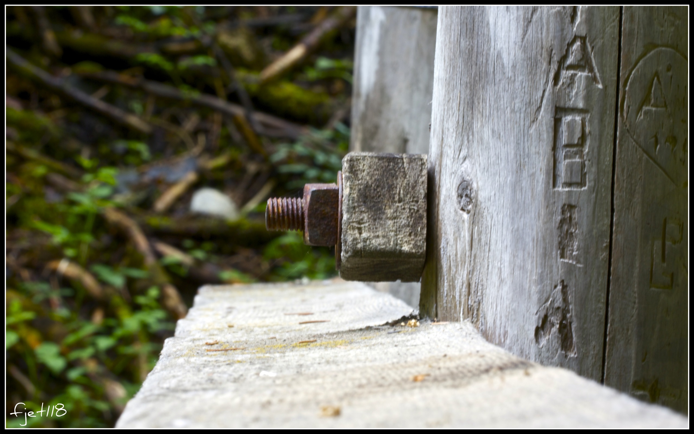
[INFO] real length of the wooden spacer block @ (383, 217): 3 inches
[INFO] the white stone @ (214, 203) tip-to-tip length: 4 inches
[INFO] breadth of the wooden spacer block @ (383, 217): 2 inches
